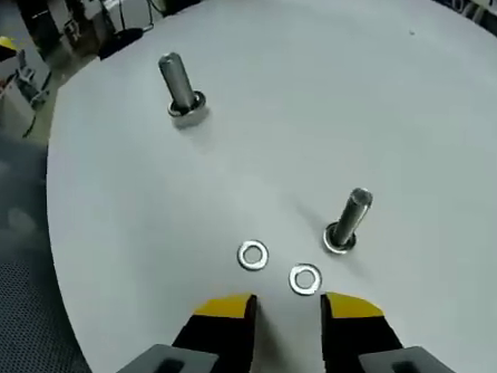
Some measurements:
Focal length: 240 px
Q: Width across the small metal washer at <246, 245>, please. (in m)
A: 0.019 metres.
